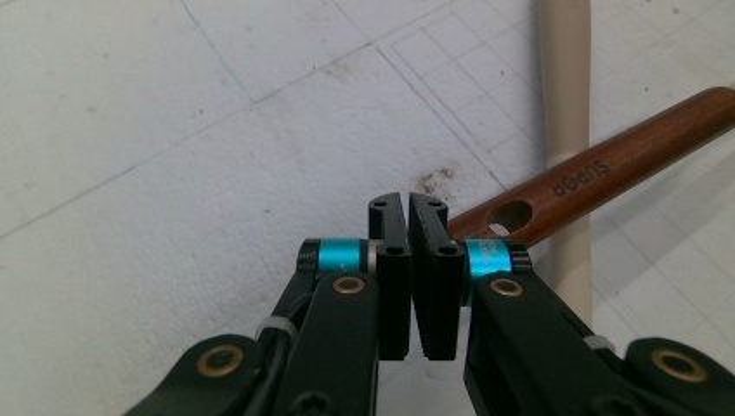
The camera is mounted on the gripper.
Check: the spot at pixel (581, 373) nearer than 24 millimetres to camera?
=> Nope
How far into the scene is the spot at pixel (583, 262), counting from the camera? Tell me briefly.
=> Roughly 119 millimetres from the viewpoint.
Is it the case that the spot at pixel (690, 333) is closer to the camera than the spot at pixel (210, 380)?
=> Nope
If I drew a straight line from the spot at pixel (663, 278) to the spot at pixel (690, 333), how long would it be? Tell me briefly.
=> That's roughly 20 millimetres.
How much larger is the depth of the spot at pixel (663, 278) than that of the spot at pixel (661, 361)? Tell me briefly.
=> It's 86 millimetres farther away.
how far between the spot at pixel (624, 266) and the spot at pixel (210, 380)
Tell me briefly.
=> About 149 millimetres apart.
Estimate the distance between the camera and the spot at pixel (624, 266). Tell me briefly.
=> Approximately 141 millimetres.
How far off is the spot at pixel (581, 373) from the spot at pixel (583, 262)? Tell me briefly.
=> Roughly 80 millimetres in a straight line.
